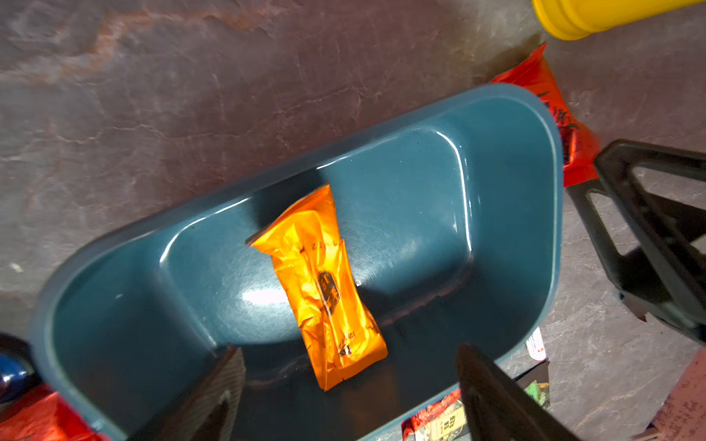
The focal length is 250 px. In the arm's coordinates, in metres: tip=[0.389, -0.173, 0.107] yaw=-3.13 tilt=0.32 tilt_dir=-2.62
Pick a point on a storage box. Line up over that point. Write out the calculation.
Storage box: at (421, 183)
Going straight down, the gripper lands at: (323, 275)
Offset right in the image ≈ 0.079 m
Offset up in the image ≈ 0.044 m
Image right, in the arm's axes = (cos(yaw), sin(yaw)) = (cos(-3.13), sin(-3.13)) = (-1.000, -0.012)
Image up, in the arm's axes = (-sin(yaw), cos(yaw)) = (0.012, -1.000)
Move = offset right × image right + offset up × image up = 0.079 × (-1.000, -0.012) + 0.044 × (0.012, -1.000) = (-0.078, -0.045) m
Goal = tip + move = (0.389, -0.173) + (-0.078, -0.045) = (0.311, -0.218) m
Distance to move = √((-0.078)² + (-0.045)²) = 0.090 m
Lined up already (within 0.02 m)? 0.090 ≥ 0.02, so no
